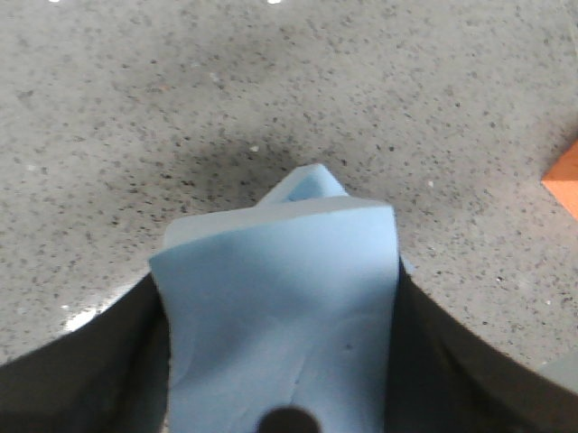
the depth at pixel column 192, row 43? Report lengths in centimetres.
22.2
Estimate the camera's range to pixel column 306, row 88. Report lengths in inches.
9.1
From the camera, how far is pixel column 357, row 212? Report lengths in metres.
0.102
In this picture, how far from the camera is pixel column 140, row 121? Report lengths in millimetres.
219
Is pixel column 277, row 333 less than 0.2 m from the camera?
yes
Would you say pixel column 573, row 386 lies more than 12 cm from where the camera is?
yes
